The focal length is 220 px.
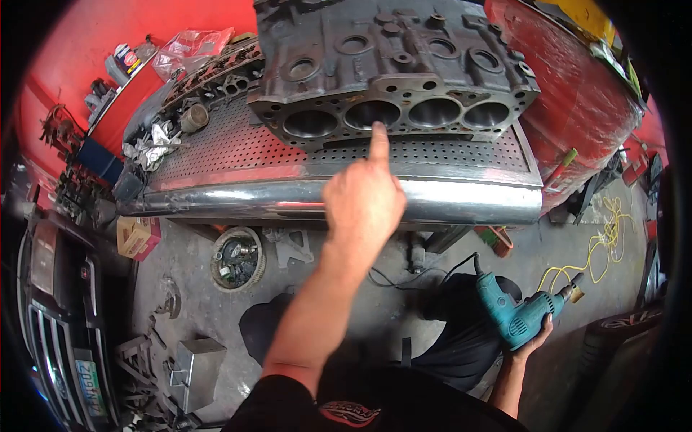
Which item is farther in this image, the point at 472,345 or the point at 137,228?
the point at 137,228

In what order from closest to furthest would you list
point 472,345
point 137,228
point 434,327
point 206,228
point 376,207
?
point 376,207
point 472,345
point 434,327
point 206,228
point 137,228

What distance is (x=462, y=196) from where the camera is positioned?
0.959ft

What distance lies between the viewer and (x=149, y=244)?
43.94 inches

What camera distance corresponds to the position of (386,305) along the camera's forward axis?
0.82 meters

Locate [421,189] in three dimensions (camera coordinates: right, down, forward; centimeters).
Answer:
(12.1, -4.9, 30.3)

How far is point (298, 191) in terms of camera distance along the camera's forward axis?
0.35 m

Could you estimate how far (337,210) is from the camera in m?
0.24

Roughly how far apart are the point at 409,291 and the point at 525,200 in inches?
25.17

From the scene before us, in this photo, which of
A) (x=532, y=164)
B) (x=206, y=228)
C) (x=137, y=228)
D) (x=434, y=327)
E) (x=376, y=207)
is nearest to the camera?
(x=376, y=207)

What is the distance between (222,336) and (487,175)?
116.9 cm

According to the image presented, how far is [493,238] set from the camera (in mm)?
758

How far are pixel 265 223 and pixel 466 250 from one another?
81.5 cm

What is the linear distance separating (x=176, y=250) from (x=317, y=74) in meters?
1.38

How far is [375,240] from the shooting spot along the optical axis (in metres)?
0.23

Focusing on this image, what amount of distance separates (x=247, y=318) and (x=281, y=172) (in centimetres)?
32.5

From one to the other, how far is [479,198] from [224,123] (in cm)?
57.7

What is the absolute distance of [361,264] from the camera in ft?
0.75

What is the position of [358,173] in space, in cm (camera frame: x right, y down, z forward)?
(2.1, -5.1, 22.4)

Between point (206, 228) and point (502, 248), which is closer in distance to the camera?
point (502, 248)

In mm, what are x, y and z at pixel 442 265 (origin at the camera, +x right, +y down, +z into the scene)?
(434, 178, 843)

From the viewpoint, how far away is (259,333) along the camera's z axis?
0.38 m

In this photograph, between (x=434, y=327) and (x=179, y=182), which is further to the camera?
(x=434, y=327)
